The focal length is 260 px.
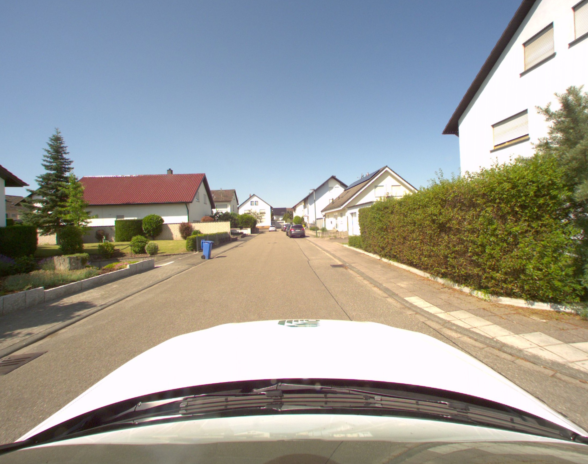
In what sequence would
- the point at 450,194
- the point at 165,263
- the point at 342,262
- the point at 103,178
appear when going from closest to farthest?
the point at 450,194
the point at 342,262
the point at 165,263
the point at 103,178

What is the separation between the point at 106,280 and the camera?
771 cm

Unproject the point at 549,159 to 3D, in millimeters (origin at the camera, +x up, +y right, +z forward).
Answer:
(1044, 3712, 3674)

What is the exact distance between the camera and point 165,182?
102 feet

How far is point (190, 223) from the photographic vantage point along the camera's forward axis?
25.5m

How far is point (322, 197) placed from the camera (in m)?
56.1

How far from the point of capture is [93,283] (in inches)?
282

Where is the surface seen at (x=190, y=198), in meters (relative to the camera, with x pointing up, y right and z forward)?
(3.70, -11.40, 28.13)

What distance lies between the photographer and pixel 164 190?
1164 inches

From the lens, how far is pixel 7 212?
45.2 feet

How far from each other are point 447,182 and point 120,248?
18827 millimetres

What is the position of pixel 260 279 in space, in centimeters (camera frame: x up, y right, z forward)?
(-132, -96, 736)

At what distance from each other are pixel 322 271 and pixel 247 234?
1366 inches

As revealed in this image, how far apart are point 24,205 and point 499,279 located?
30945mm

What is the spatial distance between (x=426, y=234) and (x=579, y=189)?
8.97 ft

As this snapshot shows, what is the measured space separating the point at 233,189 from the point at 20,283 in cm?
5850

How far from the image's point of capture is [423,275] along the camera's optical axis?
22.1 ft

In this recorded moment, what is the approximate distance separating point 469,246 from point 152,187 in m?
32.6

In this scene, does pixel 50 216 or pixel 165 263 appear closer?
pixel 165 263

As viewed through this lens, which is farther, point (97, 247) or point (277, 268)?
point (97, 247)

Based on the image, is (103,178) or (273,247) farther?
(103,178)

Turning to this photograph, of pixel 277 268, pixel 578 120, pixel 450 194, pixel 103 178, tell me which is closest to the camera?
pixel 578 120

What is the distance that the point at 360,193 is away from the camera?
29.4 meters
